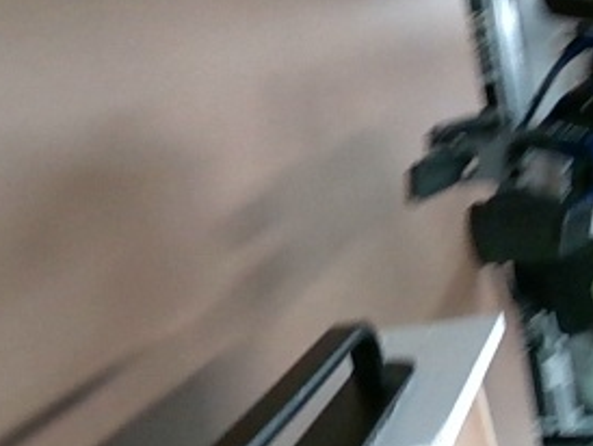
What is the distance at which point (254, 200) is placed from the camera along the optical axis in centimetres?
60.0

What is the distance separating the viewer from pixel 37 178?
39.7cm

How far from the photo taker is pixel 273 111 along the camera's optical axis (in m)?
0.648

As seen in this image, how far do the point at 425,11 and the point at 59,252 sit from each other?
857mm

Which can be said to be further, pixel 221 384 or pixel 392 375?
pixel 221 384

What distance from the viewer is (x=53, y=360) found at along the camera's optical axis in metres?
0.389

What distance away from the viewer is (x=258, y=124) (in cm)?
62.0

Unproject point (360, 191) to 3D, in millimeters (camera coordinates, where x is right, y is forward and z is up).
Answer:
(63, 811, 30)

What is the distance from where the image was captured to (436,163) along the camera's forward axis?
0.535m

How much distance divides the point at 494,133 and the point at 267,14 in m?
0.223

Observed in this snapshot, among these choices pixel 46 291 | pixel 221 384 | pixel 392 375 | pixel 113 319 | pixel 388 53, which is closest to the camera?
pixel 392 375

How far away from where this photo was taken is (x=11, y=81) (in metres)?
0.392

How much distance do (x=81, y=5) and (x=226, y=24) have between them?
163 mm

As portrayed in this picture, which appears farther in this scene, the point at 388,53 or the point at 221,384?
the point at 388,53

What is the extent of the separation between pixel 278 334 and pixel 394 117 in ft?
1.361

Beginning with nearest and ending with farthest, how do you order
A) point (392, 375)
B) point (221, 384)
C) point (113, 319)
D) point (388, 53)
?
1. point (392, 375)
2. point (113, 319)
3. point (221, 384)
4. point (388, 53)

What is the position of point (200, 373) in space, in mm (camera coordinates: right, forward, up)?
(-57, 502, -90)

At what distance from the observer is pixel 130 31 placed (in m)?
0.484

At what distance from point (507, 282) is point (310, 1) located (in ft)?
2.828

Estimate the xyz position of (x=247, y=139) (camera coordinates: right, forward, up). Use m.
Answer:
(-0.033, 0.602, 0.059)

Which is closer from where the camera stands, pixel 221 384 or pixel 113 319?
pixel 113 319

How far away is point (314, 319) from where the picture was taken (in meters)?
0.670

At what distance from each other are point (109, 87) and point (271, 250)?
19.6 cm
